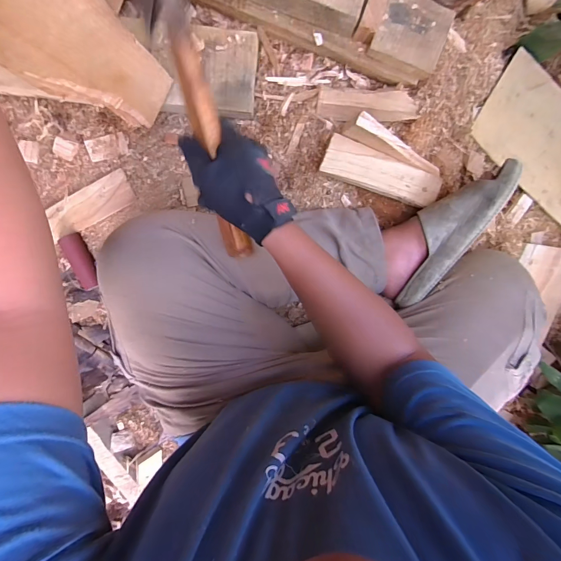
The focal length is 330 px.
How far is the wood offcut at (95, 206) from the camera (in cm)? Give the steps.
Opposite edges: (50, 227), (130, 184)
Actual size ≈ 16.6 cm
Apparent size = √((130 - 50)² + (227 - 184)²) = 91 px
Distance from the camera = focal length · actual size / apparent size = 330 · 16.6 / 91 = 60.2 cm
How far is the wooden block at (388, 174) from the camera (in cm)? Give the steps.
Opposite edges: (325, 152), (436, 198)
Actual size ≈ 21.0 cm
Apparent size = √((436 - 325)² + (198 - 152)²) = 120 px
Distance from the camera = focal length · actual size / apparent size = 330 · 21.0 / 120 = 57.8 cm
